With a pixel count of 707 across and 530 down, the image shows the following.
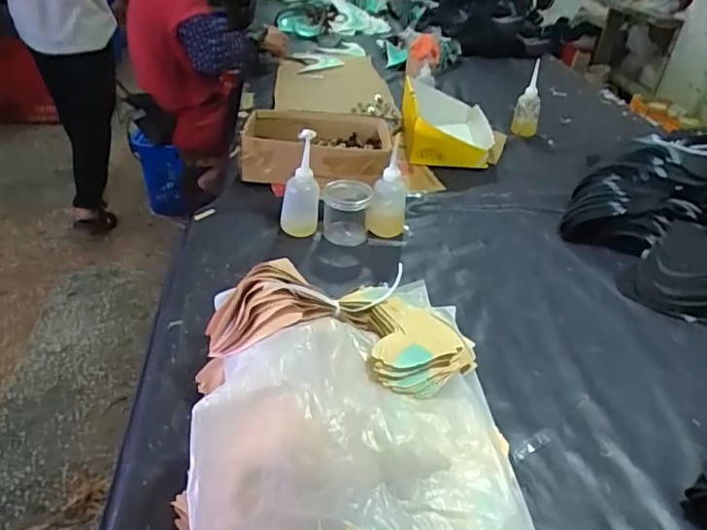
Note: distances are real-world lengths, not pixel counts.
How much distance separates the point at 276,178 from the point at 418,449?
26.67 inches

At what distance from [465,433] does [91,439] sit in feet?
4.092

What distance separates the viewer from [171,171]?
2178mm

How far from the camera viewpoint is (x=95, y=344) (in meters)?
1.761

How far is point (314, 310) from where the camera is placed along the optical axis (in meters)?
0.624

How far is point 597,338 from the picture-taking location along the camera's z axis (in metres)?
0.794

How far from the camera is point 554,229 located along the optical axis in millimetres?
1021

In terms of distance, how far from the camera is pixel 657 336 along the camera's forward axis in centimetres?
80.1

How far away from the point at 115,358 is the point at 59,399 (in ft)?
0.630

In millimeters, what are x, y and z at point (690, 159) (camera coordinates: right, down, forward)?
(597, -186, 953)

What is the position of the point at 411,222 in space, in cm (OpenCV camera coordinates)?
(11.0, -8.0, 102.2)

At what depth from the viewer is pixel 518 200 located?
1063mm

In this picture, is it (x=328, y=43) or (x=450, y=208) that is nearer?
(x=450, y=208)

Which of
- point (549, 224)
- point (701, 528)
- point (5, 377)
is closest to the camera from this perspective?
point (701, 528)

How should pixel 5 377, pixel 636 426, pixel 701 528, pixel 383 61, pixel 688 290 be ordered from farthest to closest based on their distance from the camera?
pixel 383 61 → pixel 5 377 → pixel 688 290 → pixel 636 426 → pixel 701 528

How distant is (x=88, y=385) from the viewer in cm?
160.2

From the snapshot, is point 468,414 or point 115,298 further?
point 115,298

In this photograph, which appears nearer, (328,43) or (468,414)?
(468,414)

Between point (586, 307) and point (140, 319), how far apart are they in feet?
4.810

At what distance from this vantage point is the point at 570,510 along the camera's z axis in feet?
1.871

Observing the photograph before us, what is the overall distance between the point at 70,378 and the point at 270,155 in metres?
1.051

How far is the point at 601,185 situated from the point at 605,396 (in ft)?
1.496

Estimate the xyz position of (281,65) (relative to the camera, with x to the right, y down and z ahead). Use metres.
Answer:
(-0.237, -0.652, 1.760)
